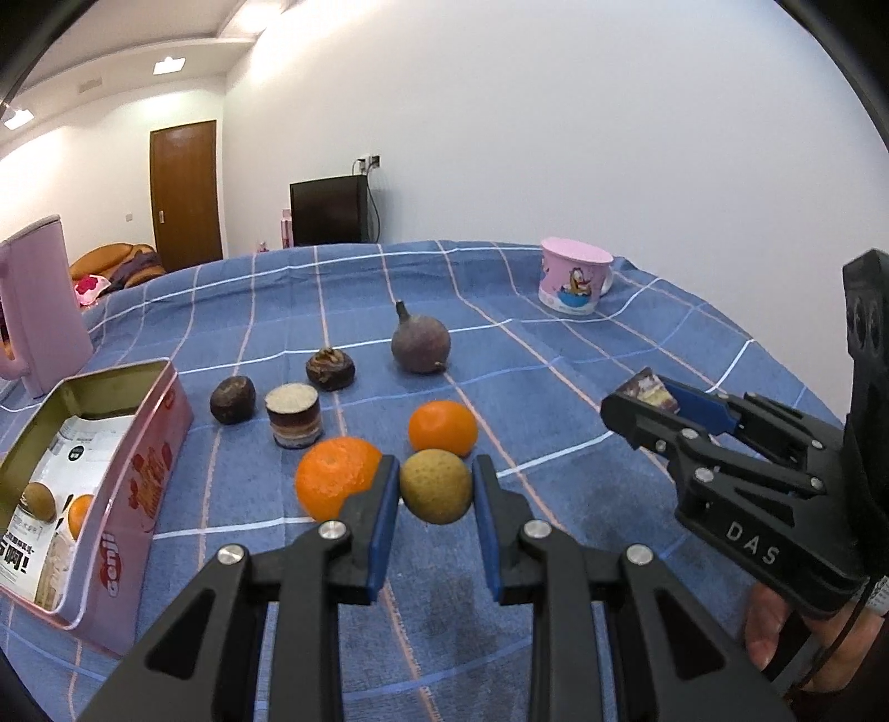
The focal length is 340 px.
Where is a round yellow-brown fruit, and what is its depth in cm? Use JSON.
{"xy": [436, 482], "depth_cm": 10.6}
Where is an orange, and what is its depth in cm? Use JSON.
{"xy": [334, 470], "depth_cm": 14.3}
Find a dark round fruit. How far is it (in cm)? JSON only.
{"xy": [233, 399], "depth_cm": 20.3}
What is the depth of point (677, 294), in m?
0.373
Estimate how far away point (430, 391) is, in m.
0.255
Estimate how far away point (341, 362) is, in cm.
25.3
